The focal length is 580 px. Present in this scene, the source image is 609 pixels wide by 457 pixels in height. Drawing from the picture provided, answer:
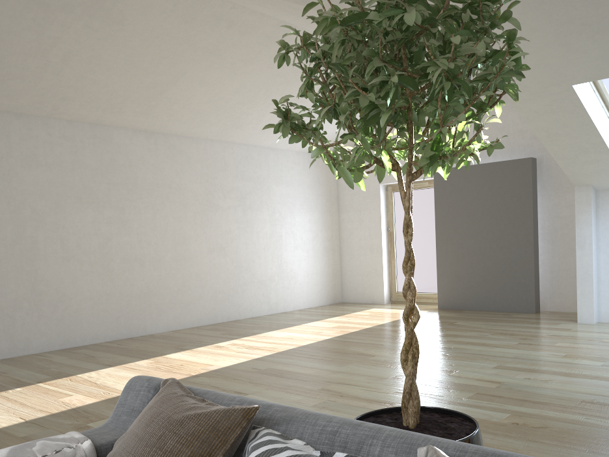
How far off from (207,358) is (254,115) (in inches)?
157

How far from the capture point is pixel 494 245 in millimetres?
8541

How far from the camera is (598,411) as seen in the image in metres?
3.50

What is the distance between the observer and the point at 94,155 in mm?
7554

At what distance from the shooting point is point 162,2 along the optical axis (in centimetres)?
598

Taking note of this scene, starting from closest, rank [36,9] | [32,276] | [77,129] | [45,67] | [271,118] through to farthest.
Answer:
[36,9], [45,67], [32,276], [77,129], [271,118]

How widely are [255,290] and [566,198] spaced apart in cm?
493

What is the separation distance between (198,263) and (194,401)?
7030 millimetres

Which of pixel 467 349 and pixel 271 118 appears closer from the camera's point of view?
pixel 467 349

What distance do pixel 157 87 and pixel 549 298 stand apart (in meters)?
6.11

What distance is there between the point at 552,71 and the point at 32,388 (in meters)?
5.34

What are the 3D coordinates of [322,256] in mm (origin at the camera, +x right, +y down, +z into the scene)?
(331, 511, 10616)

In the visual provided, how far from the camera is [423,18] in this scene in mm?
1638

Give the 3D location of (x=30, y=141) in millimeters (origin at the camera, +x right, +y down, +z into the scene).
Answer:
(-3171, -994, 7006)

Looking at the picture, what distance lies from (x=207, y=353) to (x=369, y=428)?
5100mm

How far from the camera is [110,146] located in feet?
25.4

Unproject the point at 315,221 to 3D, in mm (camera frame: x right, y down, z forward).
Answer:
(199, -131, 10520)

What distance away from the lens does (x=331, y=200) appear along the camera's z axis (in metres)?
10.9

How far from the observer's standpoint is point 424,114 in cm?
177

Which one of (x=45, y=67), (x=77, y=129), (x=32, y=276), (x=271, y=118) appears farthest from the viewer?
(x=271, y=118)

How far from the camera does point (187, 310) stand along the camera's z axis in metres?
8.42

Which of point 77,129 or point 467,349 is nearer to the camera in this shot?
point 467,349

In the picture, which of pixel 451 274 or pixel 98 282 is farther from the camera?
pixel 451 274
